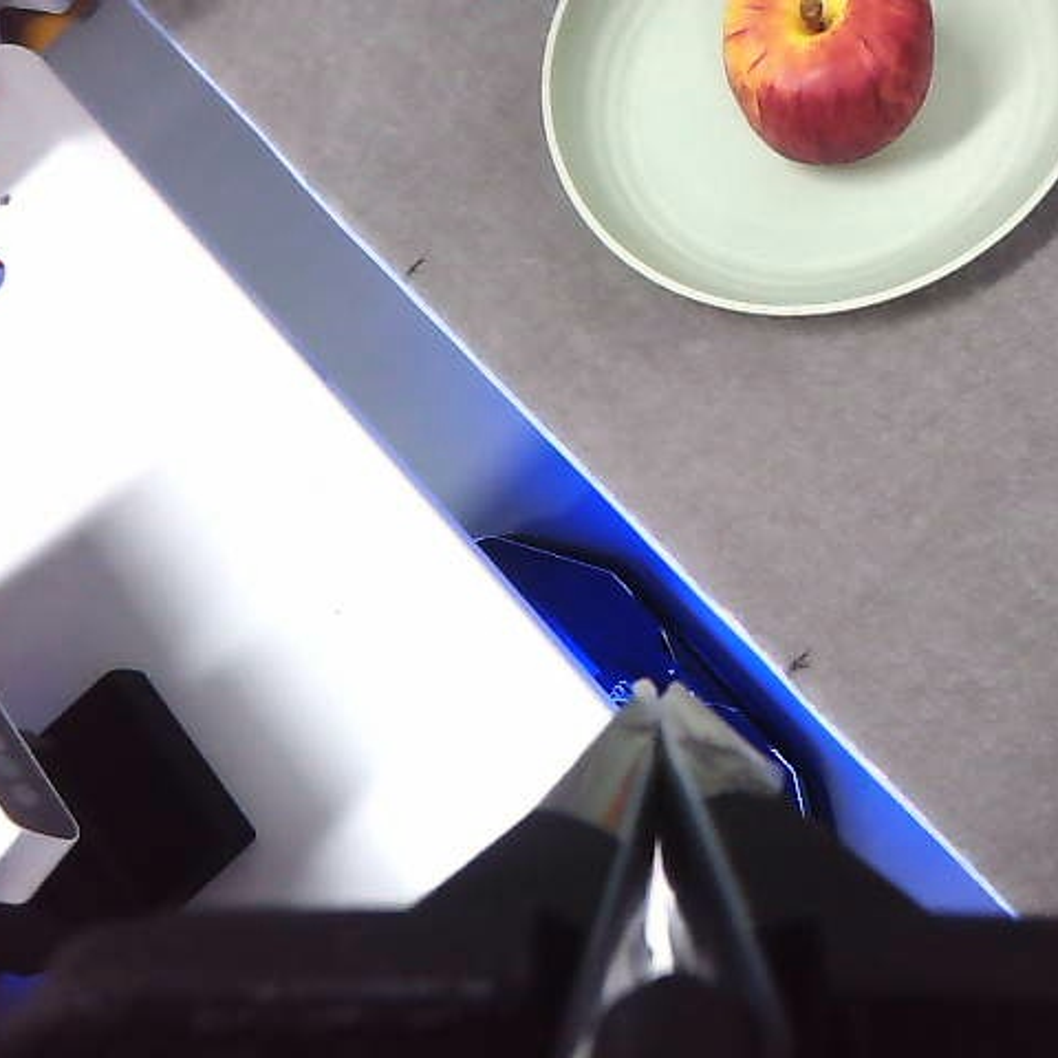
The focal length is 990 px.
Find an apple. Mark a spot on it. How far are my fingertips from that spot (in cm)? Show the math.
Where the fingertips would meet: at (660, 717), depth ≈ 13.4 cm
Apple: at (827, 76), depth ≈ 32.0 cm
Forward = object depth − fingertip depth = 32.0 − 13.4 = 18.6 cm
Right of the fingertips ≈ 5.3 cm
Down from the fingertips ≈ -17.0 cm
Distance = √(forward² + right² + down²) = √(18.6² + 5.3² + (-17.0)²) = 25.7 cm
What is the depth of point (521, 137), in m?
0.402
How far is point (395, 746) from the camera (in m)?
0.366
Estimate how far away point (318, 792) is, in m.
0.368
